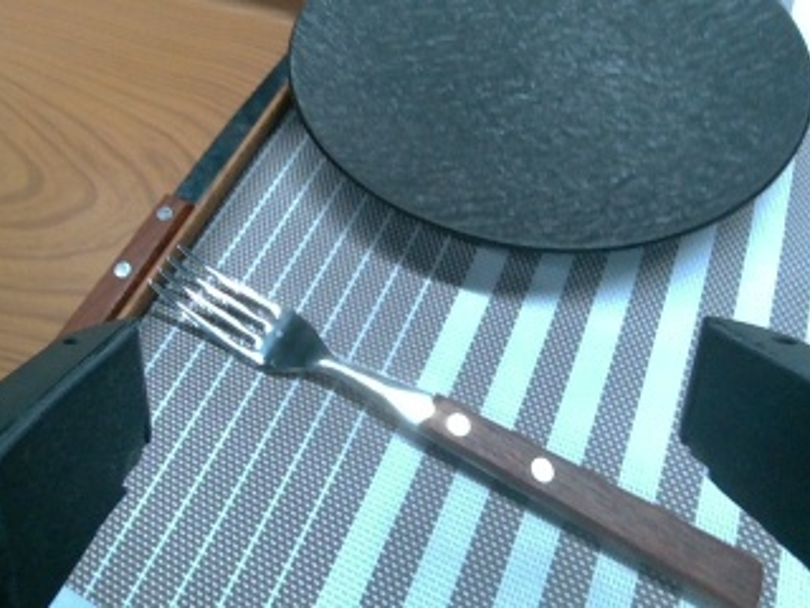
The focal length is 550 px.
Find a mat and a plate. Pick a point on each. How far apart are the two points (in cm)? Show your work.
Mat: at (484, 315), depth ~ 19.7 cm
Plate: at (553, 107), depth ~ 22.8 cm
Offset in the image plane ~ 9.3 cm
Depth offset = 22.8 - 19.7 = 3.1 cm
Straight-line distance = sqrt(offset in the image plane**2 + depth offset**2) = sqrt(9.3**2 + 3.1**2) = 9.8 cm
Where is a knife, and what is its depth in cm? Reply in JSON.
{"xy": [148, 249], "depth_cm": 20.3}
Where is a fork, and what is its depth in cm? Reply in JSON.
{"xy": [434, 424], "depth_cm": 17.2}
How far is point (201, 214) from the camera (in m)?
0.216
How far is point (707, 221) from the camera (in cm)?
18.8
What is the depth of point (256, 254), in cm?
21.5
